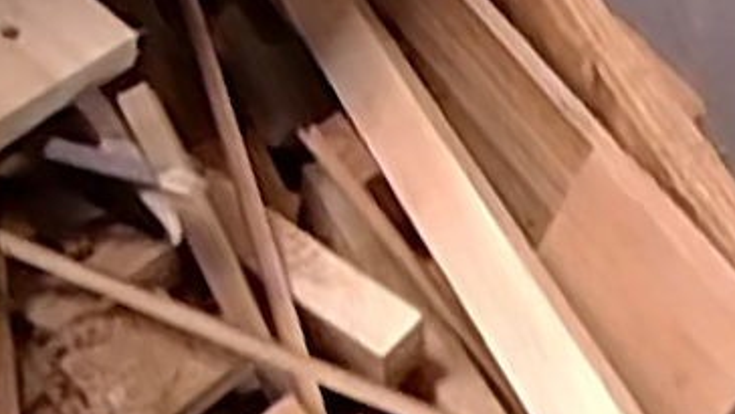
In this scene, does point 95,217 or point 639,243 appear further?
point 95,217

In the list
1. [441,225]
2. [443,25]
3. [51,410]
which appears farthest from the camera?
[443,25]

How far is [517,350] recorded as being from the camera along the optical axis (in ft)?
1.821

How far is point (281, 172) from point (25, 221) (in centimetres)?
13.1

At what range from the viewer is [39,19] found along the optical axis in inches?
22.13

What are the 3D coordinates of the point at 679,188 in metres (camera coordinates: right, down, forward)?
(0.119, -0.007, 0.557)

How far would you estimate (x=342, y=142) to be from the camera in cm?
62.8

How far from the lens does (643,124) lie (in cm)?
57.1

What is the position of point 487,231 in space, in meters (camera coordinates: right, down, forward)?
(0.048, 0.010, 0.575)

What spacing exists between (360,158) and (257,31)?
0.114 meters

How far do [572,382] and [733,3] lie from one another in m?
0.793

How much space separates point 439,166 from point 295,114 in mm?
107

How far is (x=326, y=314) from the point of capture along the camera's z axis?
0.565m

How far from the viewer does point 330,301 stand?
1.853ft

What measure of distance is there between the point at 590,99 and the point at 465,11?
0.260 feet

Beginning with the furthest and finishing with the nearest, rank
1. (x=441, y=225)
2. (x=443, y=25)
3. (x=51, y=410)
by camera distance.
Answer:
(x=443, y=25), (x=441, y=225), (x=51, y=410)

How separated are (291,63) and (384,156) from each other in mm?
100

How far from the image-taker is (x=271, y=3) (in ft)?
2.352

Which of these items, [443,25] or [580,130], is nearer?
[580,130]

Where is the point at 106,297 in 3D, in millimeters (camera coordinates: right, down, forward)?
(-98, 34, 534)

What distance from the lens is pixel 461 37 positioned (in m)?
0.642

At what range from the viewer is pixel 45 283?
54.7cm
